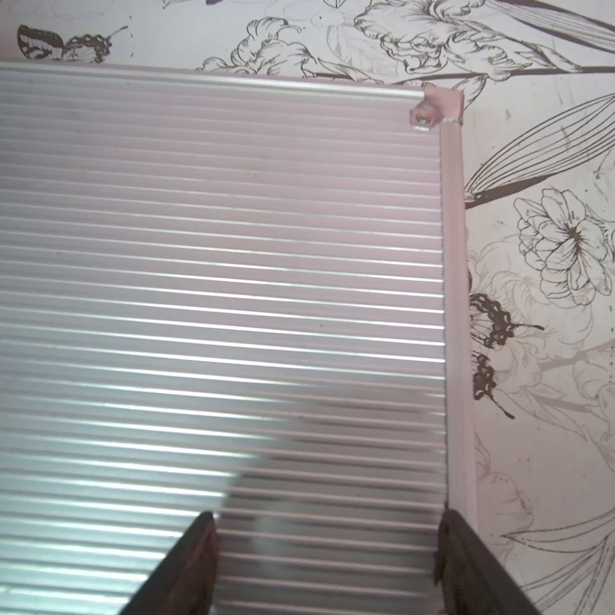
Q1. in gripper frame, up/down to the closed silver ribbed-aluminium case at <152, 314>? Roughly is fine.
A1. Up: 38 mm

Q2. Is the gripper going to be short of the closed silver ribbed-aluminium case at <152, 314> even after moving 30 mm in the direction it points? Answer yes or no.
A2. Yes

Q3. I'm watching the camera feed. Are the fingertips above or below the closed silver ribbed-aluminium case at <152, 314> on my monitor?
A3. Below

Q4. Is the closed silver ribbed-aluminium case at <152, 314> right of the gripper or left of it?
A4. Left

